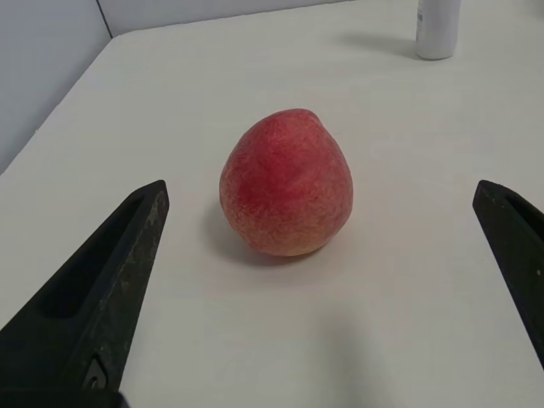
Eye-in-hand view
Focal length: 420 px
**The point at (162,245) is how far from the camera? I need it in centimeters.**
around 26.5 cm

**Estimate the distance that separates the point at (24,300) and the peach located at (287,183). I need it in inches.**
around 6.8 in

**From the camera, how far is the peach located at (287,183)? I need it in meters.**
around 0.199 m

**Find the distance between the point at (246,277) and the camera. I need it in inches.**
around 9.3 in

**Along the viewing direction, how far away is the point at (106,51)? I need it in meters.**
around 0.563 m

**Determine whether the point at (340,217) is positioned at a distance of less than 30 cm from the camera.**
yes

